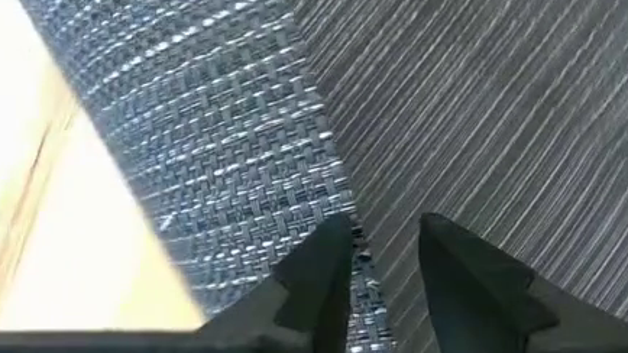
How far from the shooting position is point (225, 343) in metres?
0.036

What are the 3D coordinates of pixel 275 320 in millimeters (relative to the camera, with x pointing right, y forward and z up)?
(-5, 61, -18)

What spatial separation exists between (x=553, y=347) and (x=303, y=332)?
2.9 cm

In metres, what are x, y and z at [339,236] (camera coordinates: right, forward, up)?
(0.005, 0.091, -0.012)

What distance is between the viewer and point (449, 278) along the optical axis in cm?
8.5

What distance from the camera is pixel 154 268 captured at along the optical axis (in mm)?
203

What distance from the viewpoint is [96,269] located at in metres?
0.205

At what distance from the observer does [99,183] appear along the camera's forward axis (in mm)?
208

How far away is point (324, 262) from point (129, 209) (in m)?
0.151

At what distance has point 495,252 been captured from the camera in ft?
0.270

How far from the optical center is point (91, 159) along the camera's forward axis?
210 millimetres

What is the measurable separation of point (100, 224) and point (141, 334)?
187 mm

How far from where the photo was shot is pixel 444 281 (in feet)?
0.284

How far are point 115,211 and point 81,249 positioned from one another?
21mm

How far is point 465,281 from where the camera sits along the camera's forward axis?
0.251 feet

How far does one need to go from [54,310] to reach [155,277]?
0.148ft

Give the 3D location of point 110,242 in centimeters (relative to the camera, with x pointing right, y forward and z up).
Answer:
(-8.6, 20.6, -2.8)
